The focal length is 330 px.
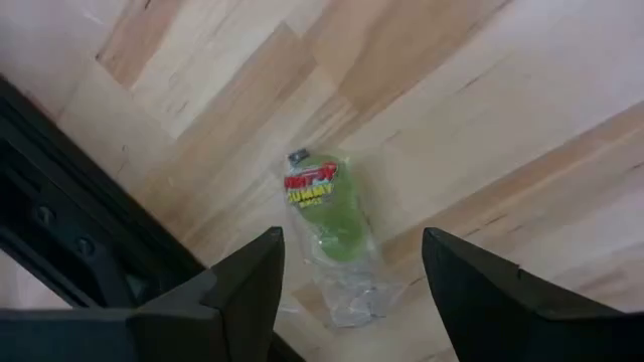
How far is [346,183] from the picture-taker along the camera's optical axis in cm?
12.4

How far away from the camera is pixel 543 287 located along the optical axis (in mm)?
66

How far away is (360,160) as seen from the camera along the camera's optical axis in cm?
12.4

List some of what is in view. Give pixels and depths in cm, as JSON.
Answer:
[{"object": "green candy", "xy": [324, 213], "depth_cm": 12.6}]

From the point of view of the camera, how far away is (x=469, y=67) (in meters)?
0.10

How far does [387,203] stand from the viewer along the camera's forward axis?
130mm

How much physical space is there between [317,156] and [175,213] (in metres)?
0.08

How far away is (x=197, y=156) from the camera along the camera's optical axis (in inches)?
5.57

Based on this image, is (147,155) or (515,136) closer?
(515,136)

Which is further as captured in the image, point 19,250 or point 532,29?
point 19,250

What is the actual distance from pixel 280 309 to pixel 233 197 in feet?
0.23

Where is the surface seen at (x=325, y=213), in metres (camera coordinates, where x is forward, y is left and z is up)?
(0.126, 0.000, -0.012)

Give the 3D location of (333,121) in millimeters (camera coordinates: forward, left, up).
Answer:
(120, -3, 23)

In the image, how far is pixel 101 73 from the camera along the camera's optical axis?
0.438 feet

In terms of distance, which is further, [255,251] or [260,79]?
[260,79]

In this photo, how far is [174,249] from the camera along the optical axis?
0.537ft

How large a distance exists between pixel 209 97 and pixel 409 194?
0.09m

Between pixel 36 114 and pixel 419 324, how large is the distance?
7.99 inches
